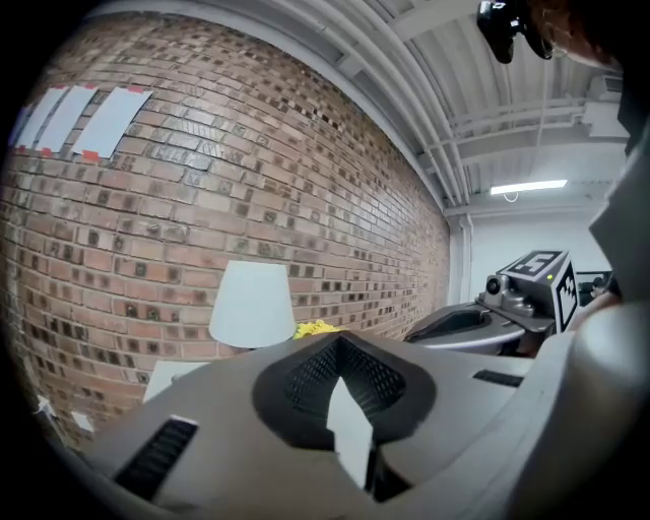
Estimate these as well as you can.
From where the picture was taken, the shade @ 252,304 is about 27.4 cm away.
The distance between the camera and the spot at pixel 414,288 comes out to 143.2 cm.
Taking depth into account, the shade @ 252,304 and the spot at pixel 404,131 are 229.0 cm apart.
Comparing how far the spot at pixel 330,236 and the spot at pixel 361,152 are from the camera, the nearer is the spot at pixel 330,236.
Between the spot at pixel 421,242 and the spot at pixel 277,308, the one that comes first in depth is the spot at pixel 277,308.
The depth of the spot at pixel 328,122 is 69.7 cm.
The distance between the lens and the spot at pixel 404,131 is 151.1 cm.
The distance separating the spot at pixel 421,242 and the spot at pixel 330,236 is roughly 130.8 cm.
